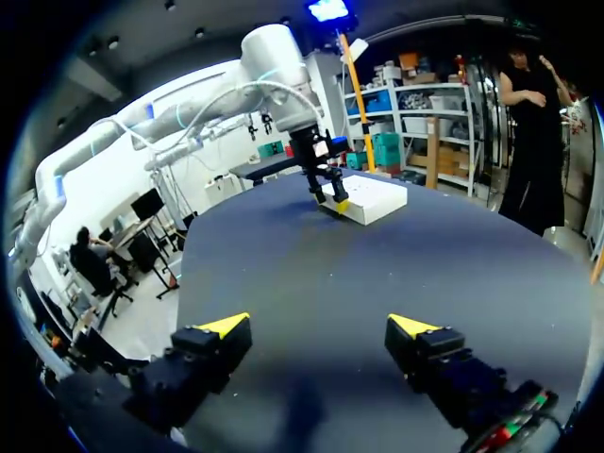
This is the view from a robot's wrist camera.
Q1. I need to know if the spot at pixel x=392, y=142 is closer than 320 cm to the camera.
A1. yes

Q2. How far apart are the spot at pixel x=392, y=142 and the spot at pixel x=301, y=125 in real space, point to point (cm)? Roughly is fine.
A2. 275 cm

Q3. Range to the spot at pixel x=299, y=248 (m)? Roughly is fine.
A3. 0.39 m

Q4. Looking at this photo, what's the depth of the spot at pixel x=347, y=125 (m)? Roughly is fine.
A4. 3.35 m

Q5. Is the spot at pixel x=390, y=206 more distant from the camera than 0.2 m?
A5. yes

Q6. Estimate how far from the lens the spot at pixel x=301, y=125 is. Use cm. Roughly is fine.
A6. 31 cm

